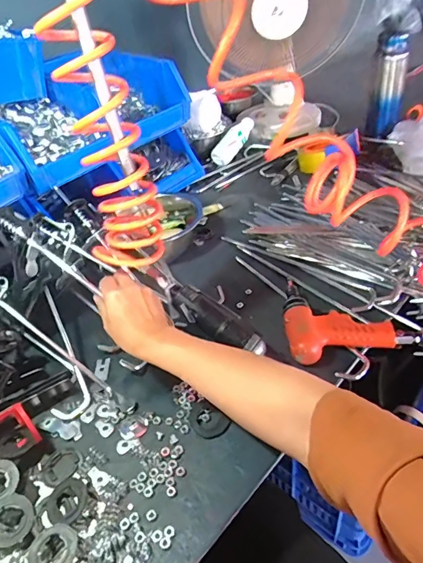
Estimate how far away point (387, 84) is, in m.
1.143
